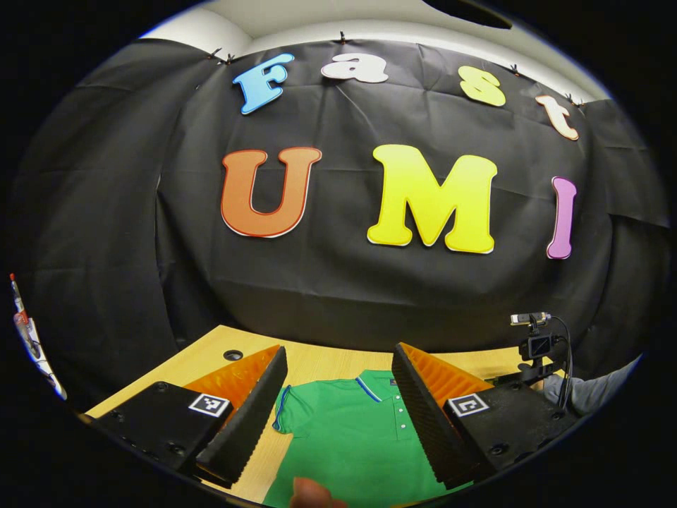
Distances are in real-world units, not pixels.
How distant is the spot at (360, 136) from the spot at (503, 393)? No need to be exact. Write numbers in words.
Six hundred seventy-seven millimetres

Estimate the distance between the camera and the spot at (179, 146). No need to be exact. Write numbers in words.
Five hundred sixty-six millimetres

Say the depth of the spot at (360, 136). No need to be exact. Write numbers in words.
Five hundred sixty-three millimetres

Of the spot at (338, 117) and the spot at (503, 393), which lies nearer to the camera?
The spot at (503, 393)

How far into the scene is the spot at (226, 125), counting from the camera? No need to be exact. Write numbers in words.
Six hundred thirteen millimetres

